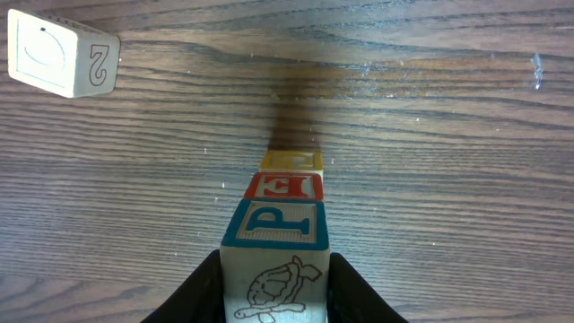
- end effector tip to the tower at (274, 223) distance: 0.017 meters.
